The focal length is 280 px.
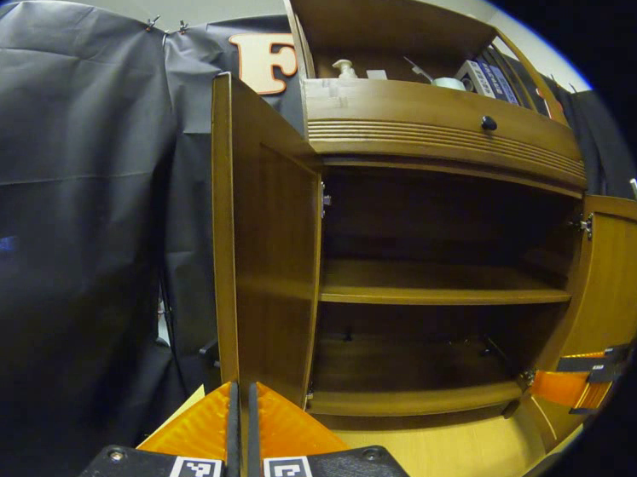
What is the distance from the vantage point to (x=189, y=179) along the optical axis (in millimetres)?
623

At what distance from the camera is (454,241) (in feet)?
2.218

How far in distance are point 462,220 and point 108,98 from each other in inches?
35.99

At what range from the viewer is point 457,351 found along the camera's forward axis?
2.149ft

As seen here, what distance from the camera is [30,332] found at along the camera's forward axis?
230 mm

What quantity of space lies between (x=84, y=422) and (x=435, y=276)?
87.8cm

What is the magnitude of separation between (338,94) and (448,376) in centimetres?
70.0

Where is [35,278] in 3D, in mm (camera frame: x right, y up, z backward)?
(-440, -62, -252)

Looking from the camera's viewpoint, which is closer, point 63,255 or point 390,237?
point 63,255

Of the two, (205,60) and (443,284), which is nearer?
(443,284)

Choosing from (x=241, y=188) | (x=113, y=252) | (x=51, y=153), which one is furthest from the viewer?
(x=113, y=252)

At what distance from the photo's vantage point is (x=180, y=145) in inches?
23.93

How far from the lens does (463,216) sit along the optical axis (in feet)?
2.188

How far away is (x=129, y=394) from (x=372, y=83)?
0.945 metres

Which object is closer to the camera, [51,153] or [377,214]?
[51,153]

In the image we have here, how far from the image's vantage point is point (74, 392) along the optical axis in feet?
1.003

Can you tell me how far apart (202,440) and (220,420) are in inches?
0.67

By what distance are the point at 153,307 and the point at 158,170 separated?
15.62 inches

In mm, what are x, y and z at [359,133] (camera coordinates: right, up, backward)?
(64, 162, -350)

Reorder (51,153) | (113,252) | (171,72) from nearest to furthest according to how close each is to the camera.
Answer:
(51,153), (113,252), (171,72)

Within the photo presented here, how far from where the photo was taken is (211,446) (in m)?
0.063

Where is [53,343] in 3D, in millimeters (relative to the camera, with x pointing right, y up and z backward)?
(-459, -212, -276)

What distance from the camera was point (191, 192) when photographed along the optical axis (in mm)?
626
